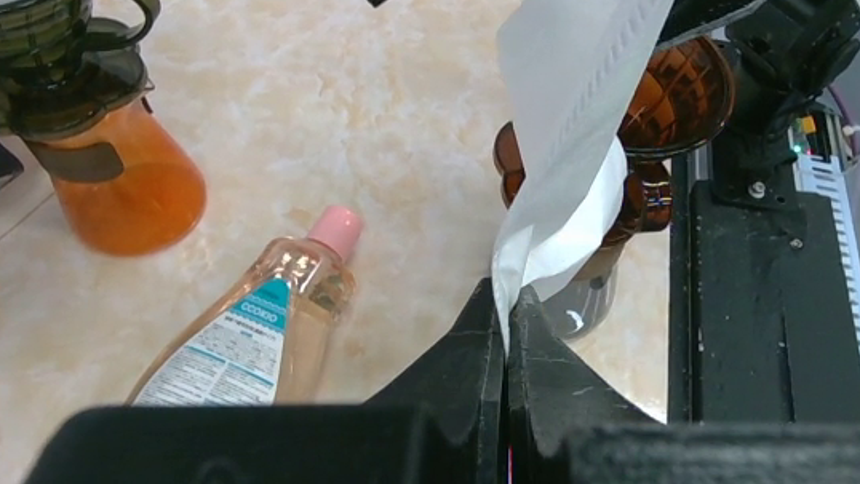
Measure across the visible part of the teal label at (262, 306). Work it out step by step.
Actual span ≈ 2.9 cm
Edges: (255, 323), (276, 278)
Span in pixels = √((276 − 255)² + (323 − 278)²) = 50 px
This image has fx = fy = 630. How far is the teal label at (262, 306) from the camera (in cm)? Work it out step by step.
Depth = focal length × actual span / span in pixels = 630 × 2.9 / 50 = 36.5 cm
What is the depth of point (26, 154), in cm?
42.6
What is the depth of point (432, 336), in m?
0.418
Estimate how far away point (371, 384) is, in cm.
39.5
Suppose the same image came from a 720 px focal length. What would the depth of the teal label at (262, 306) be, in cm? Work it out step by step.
Depth = focal length × actual span / span in pixels = 720 × 2.9 / 50 = 41.8 cm
